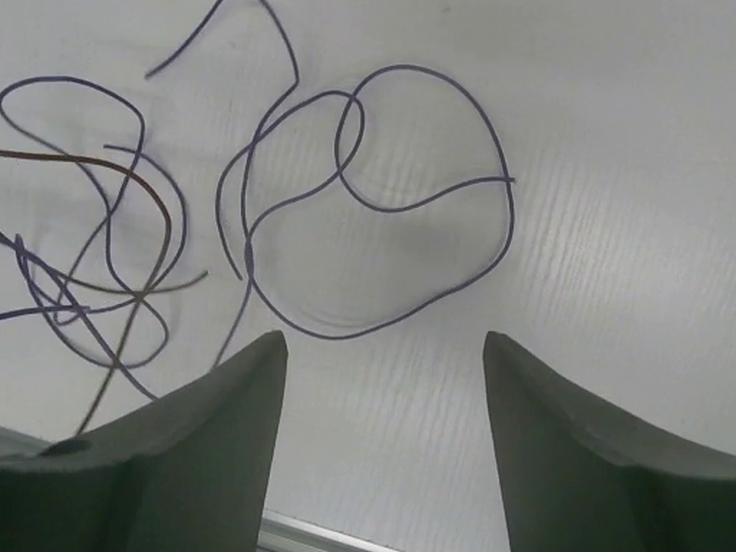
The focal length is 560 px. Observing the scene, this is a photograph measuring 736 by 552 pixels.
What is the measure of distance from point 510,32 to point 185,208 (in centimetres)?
17.7

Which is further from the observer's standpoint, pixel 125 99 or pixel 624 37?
pixel 125 99

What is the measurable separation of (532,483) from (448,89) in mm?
203

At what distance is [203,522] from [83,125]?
25.9cm

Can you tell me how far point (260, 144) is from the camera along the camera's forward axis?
0.903 ft

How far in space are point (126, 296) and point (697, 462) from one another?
0.28 m

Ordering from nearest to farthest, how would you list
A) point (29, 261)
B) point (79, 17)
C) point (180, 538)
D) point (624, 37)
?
point (180, 538)
point (624, 37)
point (79, 17)
point (29, 261)

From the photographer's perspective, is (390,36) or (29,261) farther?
(29,261)

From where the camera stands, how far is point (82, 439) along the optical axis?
0.08 m

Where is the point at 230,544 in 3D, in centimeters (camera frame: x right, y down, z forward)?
(-2.5, 4.8, 10.0)

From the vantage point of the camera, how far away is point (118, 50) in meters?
0.28

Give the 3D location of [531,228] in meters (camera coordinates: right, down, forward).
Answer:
(0.078, -0.023, 0.262)

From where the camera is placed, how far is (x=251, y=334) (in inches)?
11.36

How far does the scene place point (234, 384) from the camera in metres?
0.10

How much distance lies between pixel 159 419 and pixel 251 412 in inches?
1.09

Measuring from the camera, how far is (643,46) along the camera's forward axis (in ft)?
0.81

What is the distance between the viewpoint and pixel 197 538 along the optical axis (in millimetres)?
84

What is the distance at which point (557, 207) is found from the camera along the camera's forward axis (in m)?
0.26

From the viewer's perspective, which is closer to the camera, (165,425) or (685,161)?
(165,425)

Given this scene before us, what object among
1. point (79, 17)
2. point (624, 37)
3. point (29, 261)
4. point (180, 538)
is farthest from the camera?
point (29, 261)

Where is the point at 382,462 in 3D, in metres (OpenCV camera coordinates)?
(0.008, 0.096, 0.288)

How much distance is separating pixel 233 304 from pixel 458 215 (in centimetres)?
12.2

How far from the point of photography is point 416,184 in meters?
0.27
